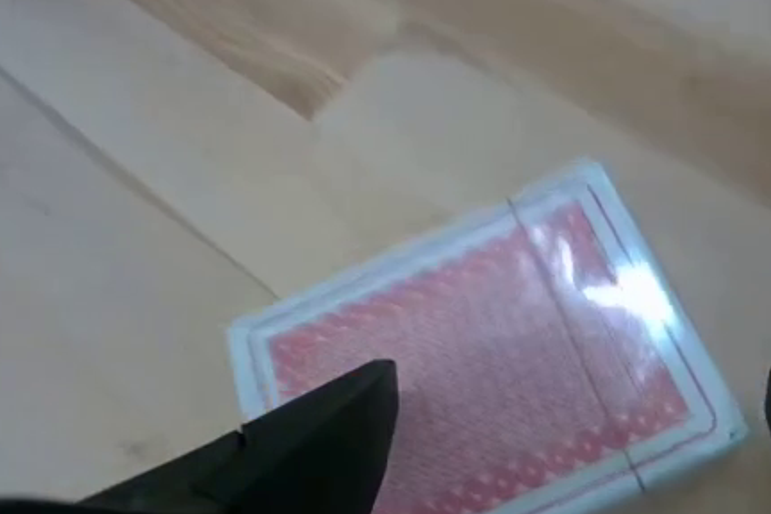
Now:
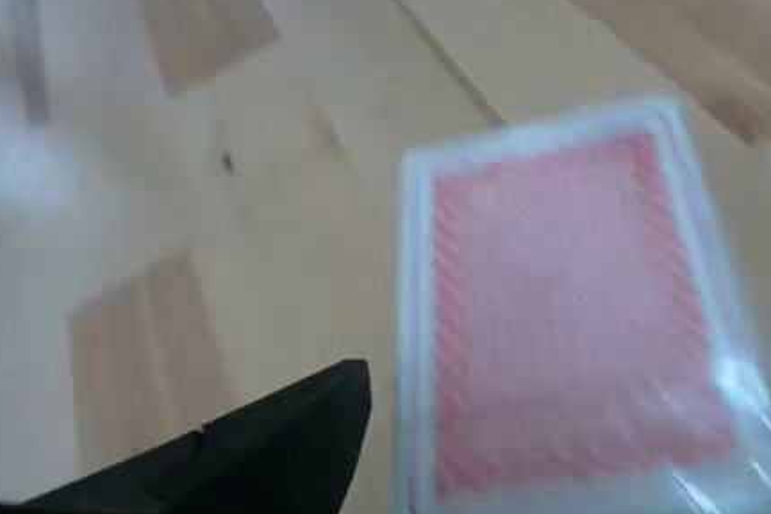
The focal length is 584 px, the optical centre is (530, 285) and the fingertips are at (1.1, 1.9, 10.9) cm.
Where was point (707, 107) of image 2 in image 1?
[275, 94]
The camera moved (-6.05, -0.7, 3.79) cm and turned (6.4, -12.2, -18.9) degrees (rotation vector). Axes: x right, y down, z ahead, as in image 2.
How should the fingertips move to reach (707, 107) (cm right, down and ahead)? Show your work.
Match in image 1: (275, 94)
Lens distortion: small
Corrected for the turn = (275, 94) rotated by (-6.4, 12.2, 18.9) degrees = (474, 125)
Parallax in x = 474 - 707 = -233 px
Pixels from centre = 474 - 530 = -56 px
Depth = (focal length * move right - pixels from centre * move ahead) / parallax = (584 * (-6.05) - (-56) * 3.79) / (-233) = (-3533.2 - (-212.24)) / (-233) = -3320.96 / (-233) = 14.3 cm
Right of the camera = (x - centre x) * depth / focal length = (707 - 530) * 14.3 / 584 = 4.3 cm
Down from the camera = (y - centre y) * depth / focal length = (107 - 285) * 14.3 / 584 = -4.4 cm
From the fingertips = (right, down, depth) - fingertips = (4.3, -4.4, 14.3) - (1.1, 1.9, 10.9) = (3.2, -6.3, 3.4) cm
Between the fingers? no
